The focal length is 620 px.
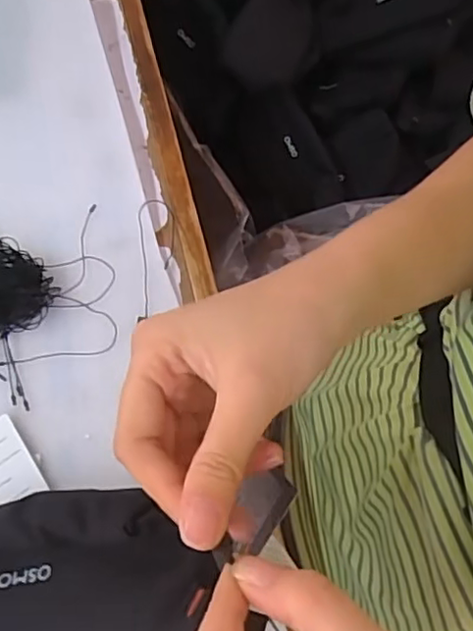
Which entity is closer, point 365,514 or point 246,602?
point 246,602

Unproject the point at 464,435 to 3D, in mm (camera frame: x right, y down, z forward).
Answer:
(108, 56, 304)

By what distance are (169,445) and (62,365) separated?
0.199m

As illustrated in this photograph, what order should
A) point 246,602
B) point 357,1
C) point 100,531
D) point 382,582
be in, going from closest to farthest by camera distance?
point 246,602 → point 100,531 → point 382,582 → point 357,1

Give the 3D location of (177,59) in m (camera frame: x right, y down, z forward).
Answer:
(-0.072, -0.308, 0.726)

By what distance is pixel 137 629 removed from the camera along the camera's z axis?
271 millimetres

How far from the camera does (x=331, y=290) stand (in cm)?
24.3

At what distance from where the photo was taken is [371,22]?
798 mm

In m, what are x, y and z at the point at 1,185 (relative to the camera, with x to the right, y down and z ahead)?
(-0.178, -0.099, 0.455)

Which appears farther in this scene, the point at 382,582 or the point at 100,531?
the point at 382,582

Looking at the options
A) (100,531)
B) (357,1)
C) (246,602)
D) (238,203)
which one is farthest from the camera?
(357,1)

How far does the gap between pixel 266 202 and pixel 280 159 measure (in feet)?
0.181

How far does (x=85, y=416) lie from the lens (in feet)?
1.303

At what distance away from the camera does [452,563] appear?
0.310m

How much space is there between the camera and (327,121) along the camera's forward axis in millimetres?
784

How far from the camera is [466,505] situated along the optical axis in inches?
12.17

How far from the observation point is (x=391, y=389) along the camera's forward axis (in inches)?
15.27

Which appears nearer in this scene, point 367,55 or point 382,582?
point 382,582

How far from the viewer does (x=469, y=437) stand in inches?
11.94

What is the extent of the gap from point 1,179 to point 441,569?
0.387 meters

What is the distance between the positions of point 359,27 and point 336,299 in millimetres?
674

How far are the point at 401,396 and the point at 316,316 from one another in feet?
0.542

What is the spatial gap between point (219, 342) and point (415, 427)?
6.78 inches
